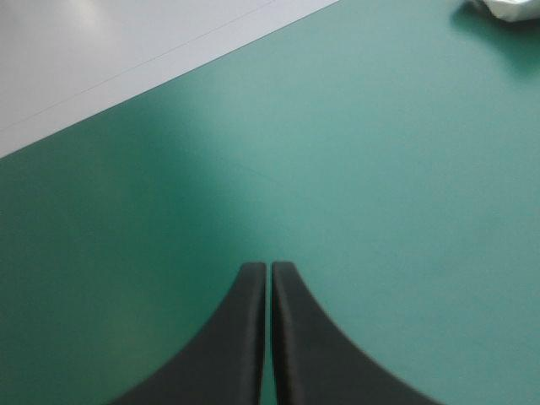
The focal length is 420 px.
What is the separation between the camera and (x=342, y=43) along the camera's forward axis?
23.39 inches

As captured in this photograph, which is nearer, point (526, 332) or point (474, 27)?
point (526, 332)

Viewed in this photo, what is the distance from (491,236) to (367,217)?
0.104 metres

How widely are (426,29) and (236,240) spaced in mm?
381

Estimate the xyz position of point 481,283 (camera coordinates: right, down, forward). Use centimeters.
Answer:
(17.0, 8.1, 33.4)

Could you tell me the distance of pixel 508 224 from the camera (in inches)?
14.10

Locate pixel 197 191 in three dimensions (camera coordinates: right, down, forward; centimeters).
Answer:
(-8.0, 1.1, 48.0)

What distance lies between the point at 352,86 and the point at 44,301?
0.426 m

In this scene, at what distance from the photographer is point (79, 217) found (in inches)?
19.85

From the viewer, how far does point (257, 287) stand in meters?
0.099

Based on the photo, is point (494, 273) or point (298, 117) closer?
point (494, 273)

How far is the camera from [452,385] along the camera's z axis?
295 millimetres

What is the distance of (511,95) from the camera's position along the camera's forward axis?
0.447 meters

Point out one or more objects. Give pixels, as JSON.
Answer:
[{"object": "T-shirt", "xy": [506, 8]}]

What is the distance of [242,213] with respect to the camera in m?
0.442

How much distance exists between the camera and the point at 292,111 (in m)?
0.527

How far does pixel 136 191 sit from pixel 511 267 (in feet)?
1.304
